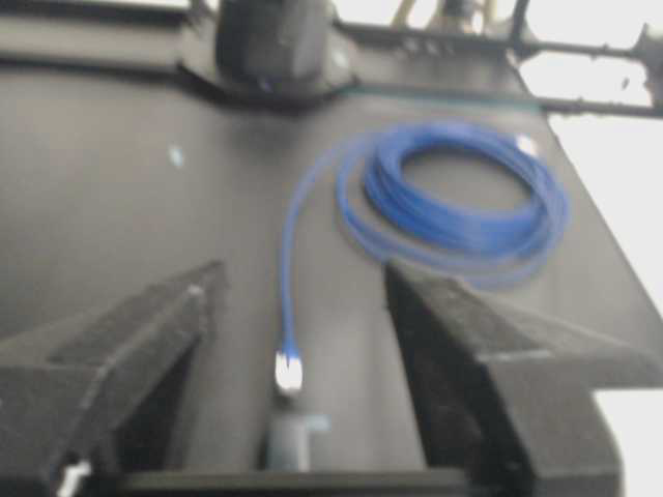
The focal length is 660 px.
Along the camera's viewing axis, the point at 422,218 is 62.4 cm out.
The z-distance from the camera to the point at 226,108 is 83.2 cm.
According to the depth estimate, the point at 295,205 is 63.6 cm from the camera.
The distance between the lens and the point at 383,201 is 65.0 cm.
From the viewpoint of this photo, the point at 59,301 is 48.7 cm away.
